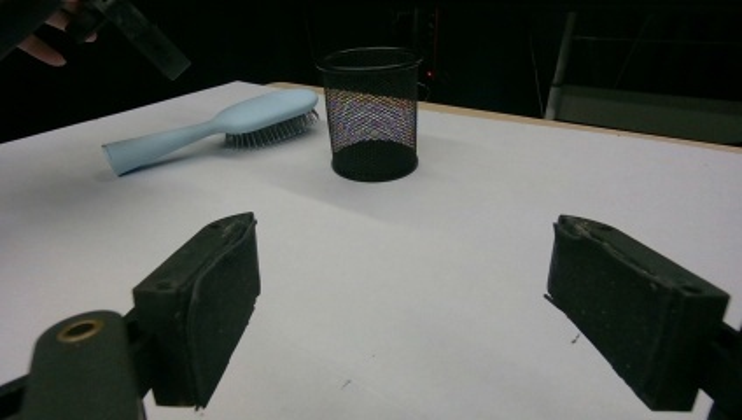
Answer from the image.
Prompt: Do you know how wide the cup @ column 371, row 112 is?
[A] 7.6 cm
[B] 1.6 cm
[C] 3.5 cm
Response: [A]

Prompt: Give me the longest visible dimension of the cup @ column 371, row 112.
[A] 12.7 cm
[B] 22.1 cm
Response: [A]

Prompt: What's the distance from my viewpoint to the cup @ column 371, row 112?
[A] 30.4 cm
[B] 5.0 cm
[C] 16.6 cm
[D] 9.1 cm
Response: [A]

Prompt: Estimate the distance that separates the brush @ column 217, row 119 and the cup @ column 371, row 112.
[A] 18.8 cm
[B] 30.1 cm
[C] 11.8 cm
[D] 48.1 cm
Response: [A]

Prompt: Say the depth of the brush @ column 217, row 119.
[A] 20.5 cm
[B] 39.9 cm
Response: [B]

